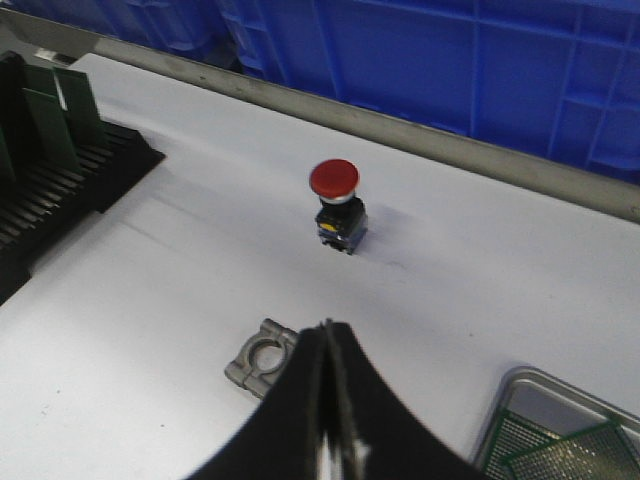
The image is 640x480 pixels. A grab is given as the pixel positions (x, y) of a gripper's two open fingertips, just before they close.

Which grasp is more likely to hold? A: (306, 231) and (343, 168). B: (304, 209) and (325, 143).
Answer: A

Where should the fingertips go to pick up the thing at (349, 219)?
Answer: [[301, 208], [375, 197]]

